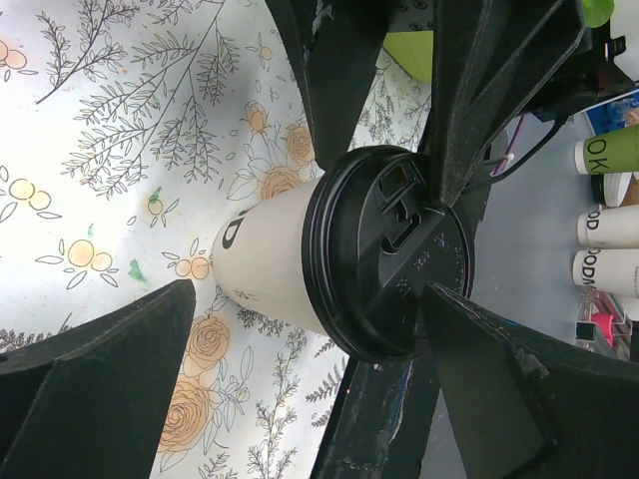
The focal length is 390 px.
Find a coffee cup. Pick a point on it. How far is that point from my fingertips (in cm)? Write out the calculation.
Where the fingertips would meet: pixel (308, 290), depth ≈ 14.9 cm
Coffee cup: pixel (611, 229), depth ≈ 65.5 cm
Forward = object depth − fingertip depth = 65.5 − 14.9 = 50.6 cm
Right of the fingertips ≈ 50.9 cm
Down from the fingertips ≈ -4.2 cm
Distance = √(forward² + right² + down²) = √(50.6² + 50.9² + (-4.2)²) = 71.9 cm
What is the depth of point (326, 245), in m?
0.131
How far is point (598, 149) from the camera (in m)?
0.672
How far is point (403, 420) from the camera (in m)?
0.338
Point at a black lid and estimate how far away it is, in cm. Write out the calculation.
Location: (375, 241)
Edges: (378, 147), (394, 359)
Size in pixels = √((394 − 378)² + (359 − 147)²) = 213 px
Physical size ≈ 8.0 cm
Distance = focal length × physical size ÷ size in pixels = 390 × 8.0 ÷ 213 = 14.6 cm
